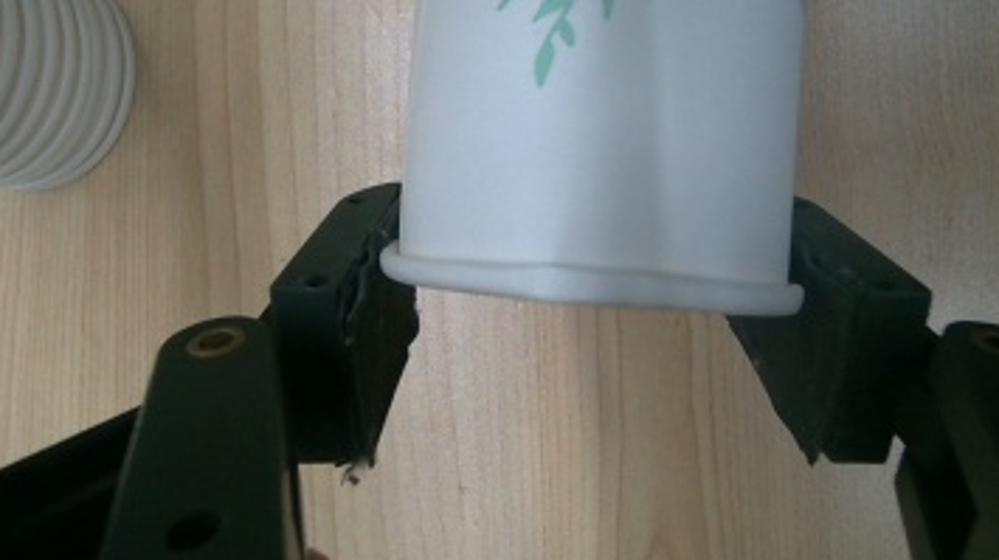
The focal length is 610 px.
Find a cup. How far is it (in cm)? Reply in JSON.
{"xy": [600, 113], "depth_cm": 6.9}
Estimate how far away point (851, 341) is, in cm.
7.4
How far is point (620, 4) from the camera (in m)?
0.069
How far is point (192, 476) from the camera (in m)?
0.053
